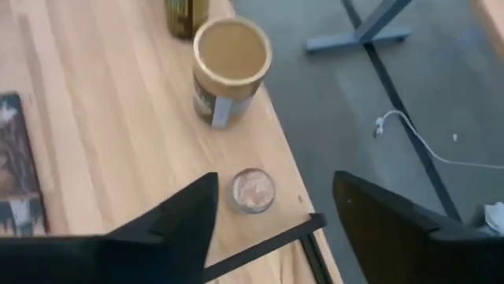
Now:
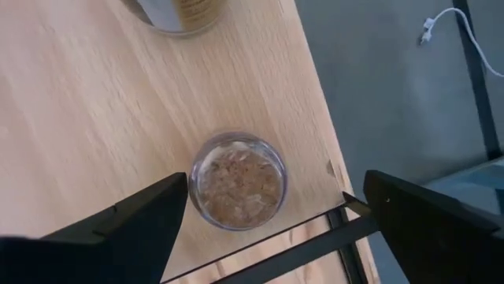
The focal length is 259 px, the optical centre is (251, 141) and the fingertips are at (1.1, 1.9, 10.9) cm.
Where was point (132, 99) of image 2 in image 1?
[194, 160]
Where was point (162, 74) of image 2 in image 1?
[210, 148]
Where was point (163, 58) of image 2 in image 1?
[211, 141]
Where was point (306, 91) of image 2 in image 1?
[285, 159]
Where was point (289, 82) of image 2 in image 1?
[276, 154]
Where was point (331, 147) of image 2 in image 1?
[300, 187]
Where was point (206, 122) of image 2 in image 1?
[231, 172]
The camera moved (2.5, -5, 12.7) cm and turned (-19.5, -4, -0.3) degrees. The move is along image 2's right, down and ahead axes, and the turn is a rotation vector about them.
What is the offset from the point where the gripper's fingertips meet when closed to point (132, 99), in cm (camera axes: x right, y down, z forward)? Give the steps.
Match in image 1: (194, 160)
Lens distortion: small
Corrected for the turn = (194, 160) rotated by (19.5, 4, 0.3) degrees = (211, 70)
Shift in x = 211 − 132 = 79 px
Pixels from centre = 211 − 251 = -40 px
Depth = (focal length × move right − pixels from centre × move ahead) ÷ shift = (259 × 2.5 − (-40) × 12.7) ÷ 79 = (647.5 − (-508)) ÷ 79 = 1155.5 ÷ 79 = 14.6 cm
Right of the camera = (x − centre x) × depth ÷ focal length = (132 − 251) × 14.6 ÷ 259 = -6.7 cm
Down from the camera = (y − centre y) × depth ÷ focal length = (99 − 141) × 14.6 ÷ 259 = -2.4 cm
From the fingertips = (right, down, depth) − fingertips = (-6.7, -2.4, 14.6) − (1.1, 1.9, 10.9) = (-7.8, -4.3, 3.7) cm
Between the fingers? no
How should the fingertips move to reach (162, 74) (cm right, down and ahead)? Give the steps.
Match in image 1: (210, 148)
Lens distortion: small
Corrected for the turn = (210, 148) rotated by (19.5, 4, 0.3) degrees = (227, 57)
Shift in x = 227 − 162 = 65 px
Pixels from centre = 227 − 251 = -24 px
Depth = (focal length × move right − pixels from centre × move ahead) ÷ shift = (259 × 2.5 − (-24) × 12.7) ÷ 65 = (647.5 − (-304.8)) ÷ 65 = 952.3 ÷ 65 = 14.7 cm
Right of the camera = (x − centre x) × depth ÷ focal length = (162 − 251) × 14.7 ÷ 259 = -5.1 cm
Down from the camera = (y − centre y) × depth ÷ focal length = (74 − 141) × 14.7 ÷ 259 = -3.8 cm
From the fingertips = (right, down, depth) − fingertips = (-5.1, -3.8, 14.7) − (1.1, 1.9, 10.9) = (-6.2, -5.7, 3.8) cm
Between the fingers? no
